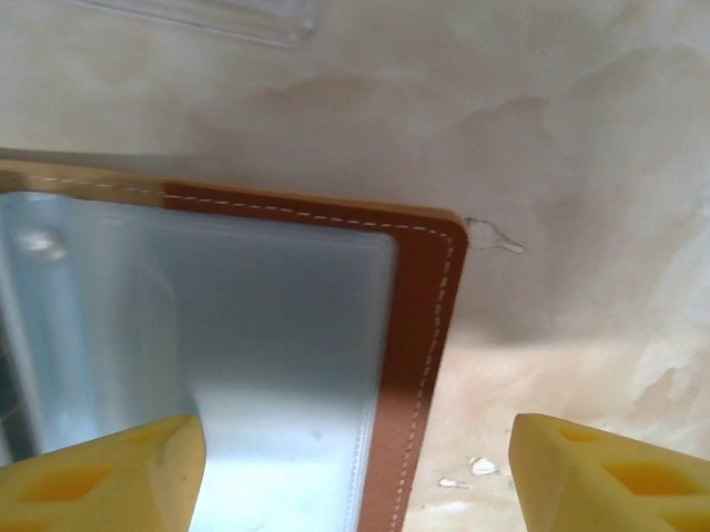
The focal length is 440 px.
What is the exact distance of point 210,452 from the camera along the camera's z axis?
106mm

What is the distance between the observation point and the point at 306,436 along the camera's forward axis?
0.352ft

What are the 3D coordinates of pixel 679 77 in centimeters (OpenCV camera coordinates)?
(6.8, -4.1, 9.1)

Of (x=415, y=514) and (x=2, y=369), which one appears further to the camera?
(x=415, y=514)

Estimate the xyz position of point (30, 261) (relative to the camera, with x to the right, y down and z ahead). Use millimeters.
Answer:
(-63, -2, 84)

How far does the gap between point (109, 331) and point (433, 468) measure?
0.307 ft

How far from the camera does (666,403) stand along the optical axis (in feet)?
0.420

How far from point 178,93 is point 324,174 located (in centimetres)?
3.1

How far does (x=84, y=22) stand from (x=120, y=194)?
30mm

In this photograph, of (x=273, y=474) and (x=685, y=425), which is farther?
(x=685, y=425)

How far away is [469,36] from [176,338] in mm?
85

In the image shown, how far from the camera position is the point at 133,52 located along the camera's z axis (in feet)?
0.254

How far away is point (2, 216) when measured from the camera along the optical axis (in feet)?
0.263

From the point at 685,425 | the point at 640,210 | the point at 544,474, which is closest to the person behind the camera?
the point at 544,474

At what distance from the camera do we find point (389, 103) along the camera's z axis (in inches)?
3.39

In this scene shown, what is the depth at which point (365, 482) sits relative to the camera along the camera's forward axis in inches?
4.56

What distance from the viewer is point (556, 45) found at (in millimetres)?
86
